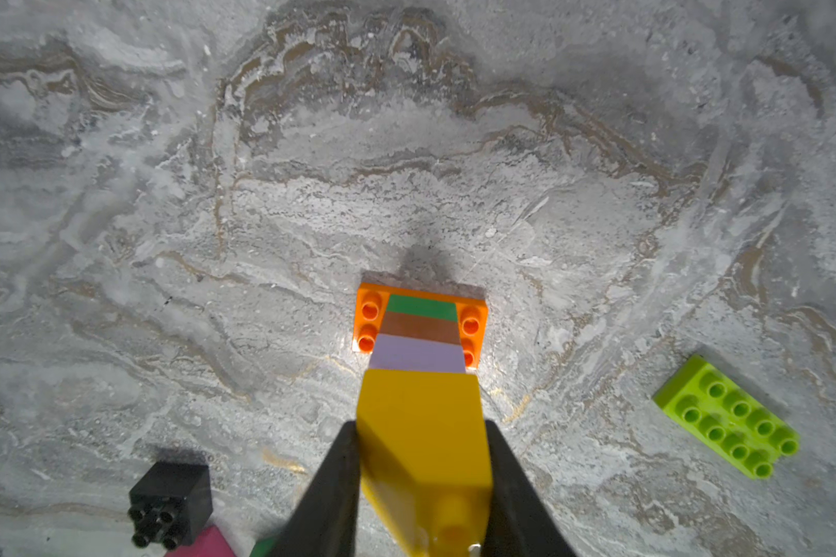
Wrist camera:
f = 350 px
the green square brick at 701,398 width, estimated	3.1 centimetres
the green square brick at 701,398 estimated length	6.6 centimetres
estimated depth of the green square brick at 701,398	17.2 centimetres
